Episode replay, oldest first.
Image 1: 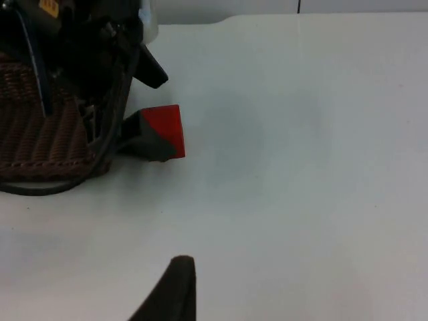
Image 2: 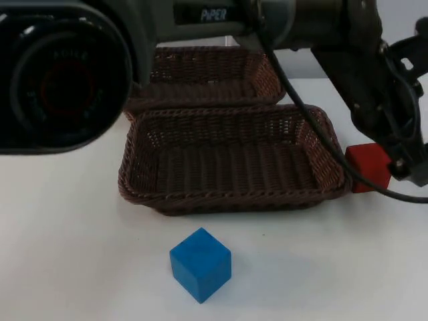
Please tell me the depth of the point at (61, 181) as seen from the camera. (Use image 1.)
approximately 50.1 cm
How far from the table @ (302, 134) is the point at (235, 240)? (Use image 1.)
approximately 18.1 cm
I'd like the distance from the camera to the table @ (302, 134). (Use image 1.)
approximately 53.4 cm
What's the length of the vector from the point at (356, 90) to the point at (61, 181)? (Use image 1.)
approximately 41.5 cm
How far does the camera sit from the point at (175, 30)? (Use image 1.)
approximately 70.6 cm
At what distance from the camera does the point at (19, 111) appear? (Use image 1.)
approximately 57.3 cm
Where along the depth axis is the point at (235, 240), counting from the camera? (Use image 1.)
approximately 43.9 cm
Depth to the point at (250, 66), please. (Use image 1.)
approximately 63.0 cm
